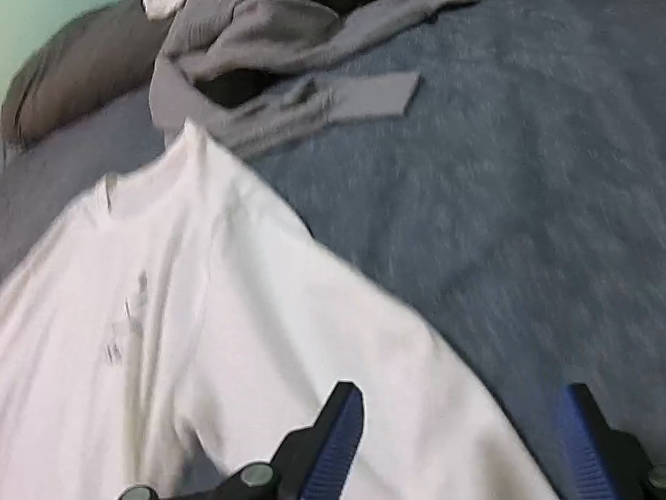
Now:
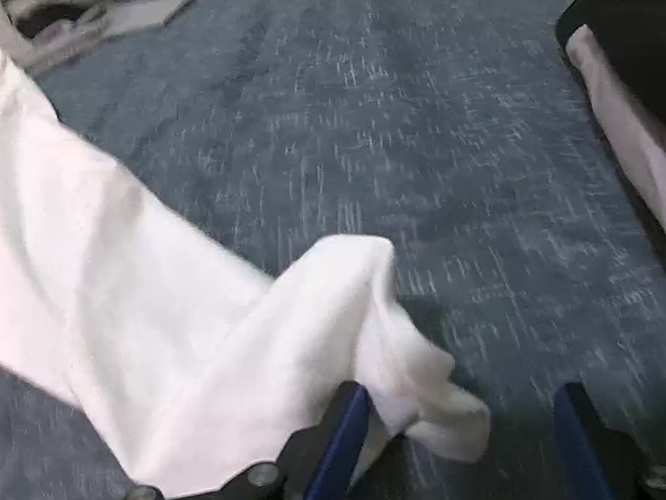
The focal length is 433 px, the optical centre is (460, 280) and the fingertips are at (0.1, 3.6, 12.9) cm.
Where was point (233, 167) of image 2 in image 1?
[573, 341]
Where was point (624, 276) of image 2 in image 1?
out of view
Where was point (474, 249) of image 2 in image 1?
out of view
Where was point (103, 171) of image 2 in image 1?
[414, 330]
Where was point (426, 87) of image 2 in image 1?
out of view
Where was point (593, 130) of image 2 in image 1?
out of view
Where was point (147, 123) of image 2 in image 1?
[447, 266]
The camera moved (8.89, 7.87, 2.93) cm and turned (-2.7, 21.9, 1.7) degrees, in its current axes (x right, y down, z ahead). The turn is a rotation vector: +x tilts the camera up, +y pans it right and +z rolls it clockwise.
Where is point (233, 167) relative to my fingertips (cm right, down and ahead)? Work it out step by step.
Match in image 1: (573, 341)
Lens distortion: too large to triangulate
Estimated depth ≈ 18.6 cm
Right of the camera ≈ -11.1 cm
Down from the camera ≈ -5.6 cm
Offset = (right, down, depth) - fingertips = (-11.1, -5.6, 18.6) - (0.1, 3.6, 12.9) = (-11.2, -9.2, 5.7) cm
Between the fingers? no
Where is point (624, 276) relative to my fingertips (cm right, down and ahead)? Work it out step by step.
Match in image 1: out of view, so can't triangulate
Estimated depth ≈ 17.0 cm
Right of the camera ≈ 6.8 cm
Down from the camera ≈ -0.2 cm
Offset = (right, down, depth) - fingertips = (6.8, -0.2, 17.0) - (0.1, 3.6, 12.9) = (6.7, -3.8, 4.1) cm
Between the fingers? no
